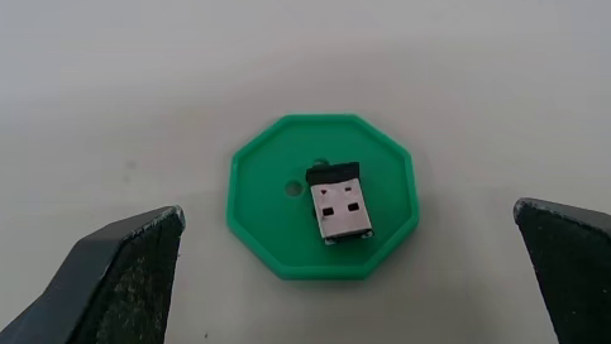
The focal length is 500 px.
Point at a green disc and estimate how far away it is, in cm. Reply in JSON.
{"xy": [272, 227], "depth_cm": 12.1}
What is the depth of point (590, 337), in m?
0.076
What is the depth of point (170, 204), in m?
0.127
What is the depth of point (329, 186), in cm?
12.3
